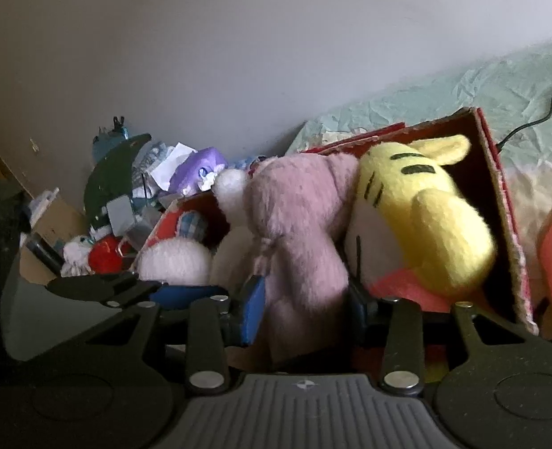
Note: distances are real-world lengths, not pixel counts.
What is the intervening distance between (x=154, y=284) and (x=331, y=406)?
17.4cm

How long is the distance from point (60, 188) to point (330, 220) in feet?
6.108

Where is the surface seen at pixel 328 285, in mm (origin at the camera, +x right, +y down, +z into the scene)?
(22, 27, 141)

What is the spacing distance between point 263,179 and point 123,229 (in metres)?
0.566

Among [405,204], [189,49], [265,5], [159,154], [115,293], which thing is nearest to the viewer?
[405,204]

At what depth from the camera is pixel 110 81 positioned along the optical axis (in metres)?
0.826

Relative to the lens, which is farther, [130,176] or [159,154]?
[159,154]

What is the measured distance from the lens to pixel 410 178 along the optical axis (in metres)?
0.144

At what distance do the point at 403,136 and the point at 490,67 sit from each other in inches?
16.06

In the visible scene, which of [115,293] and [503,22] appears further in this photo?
[503,22]

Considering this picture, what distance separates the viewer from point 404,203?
139 mm

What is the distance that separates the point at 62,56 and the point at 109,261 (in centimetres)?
72.4

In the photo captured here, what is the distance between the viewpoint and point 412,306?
3.39 inches

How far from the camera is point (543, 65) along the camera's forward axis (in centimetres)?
34.0

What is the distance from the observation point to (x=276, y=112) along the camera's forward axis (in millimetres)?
703

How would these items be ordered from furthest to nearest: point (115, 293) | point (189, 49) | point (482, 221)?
point (189, 49), point (115, 293), point (482, 221)

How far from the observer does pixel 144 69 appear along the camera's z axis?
749 millimetres

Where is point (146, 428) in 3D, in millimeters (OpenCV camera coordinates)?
(-23, 34, 45)

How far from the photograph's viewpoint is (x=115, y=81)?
32.22 inches

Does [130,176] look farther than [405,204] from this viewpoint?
Yes

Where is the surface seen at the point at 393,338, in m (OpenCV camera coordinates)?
(0.027, 0.027, 0.071)

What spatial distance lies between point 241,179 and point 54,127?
1.318 m

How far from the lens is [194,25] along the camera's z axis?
0.609 metres
